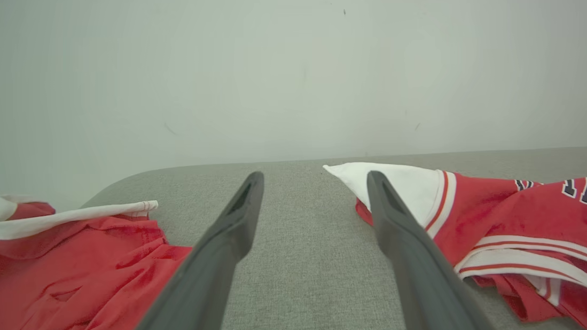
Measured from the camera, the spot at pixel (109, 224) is 27.0 cm away.
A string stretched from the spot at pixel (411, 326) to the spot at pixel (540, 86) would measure 75.1 cm.
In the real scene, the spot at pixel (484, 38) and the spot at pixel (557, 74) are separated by 21.2 cm, point to point.
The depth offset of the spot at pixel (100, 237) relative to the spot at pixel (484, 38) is -24.0 cm.
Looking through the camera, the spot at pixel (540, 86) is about 54.0 cm away.
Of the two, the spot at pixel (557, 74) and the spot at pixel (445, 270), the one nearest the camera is the spot at pixel (445, 270).
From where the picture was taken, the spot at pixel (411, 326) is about 6.4 cm away.
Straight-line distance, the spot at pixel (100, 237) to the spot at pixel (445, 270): 30.3 cm.
